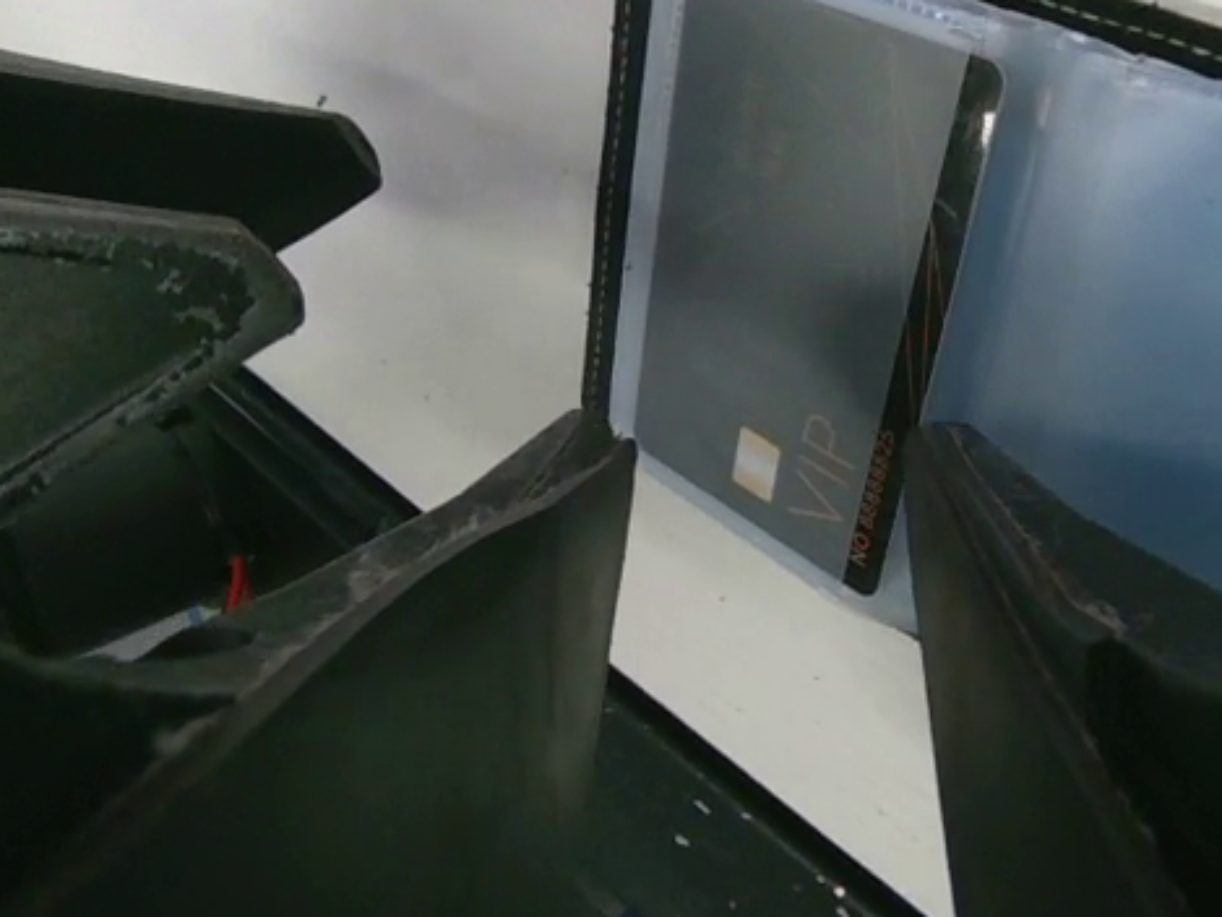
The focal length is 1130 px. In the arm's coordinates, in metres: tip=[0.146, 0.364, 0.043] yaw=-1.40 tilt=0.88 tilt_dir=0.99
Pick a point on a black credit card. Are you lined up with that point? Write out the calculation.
Black credit card: pixel (832, 110)
Spot straight below the gripper: (870, 386)
Gap right in the picture ~ -0.008 m
Gap up in the picture ~ 0.039 m
Picture right, in the arm's axes = (cos(yaw), sin(yaw)) = (cos(-1.40), sin(-1.40)) = (0.170, -0.985)
Picture up, in the arm's axes = (-sin(yaw), cos(yaw)) = (0.985, 0.170)
Move = gap right * picture right + gap up * picture up = -0.008 * (0.170, -0.985) + 0.039 * (0.985, 0.170) = (0.037, 0.015) m
Goal = tip + move = (0.146, 0.364) + (0.037, 0.015) = (0.183, 0.379) m
Distance to move = sqrt(0.037**2 + 0.015**2) = 0.040 m
Lined up (within 0.02 m)? 0.040 >= 0.02, so no
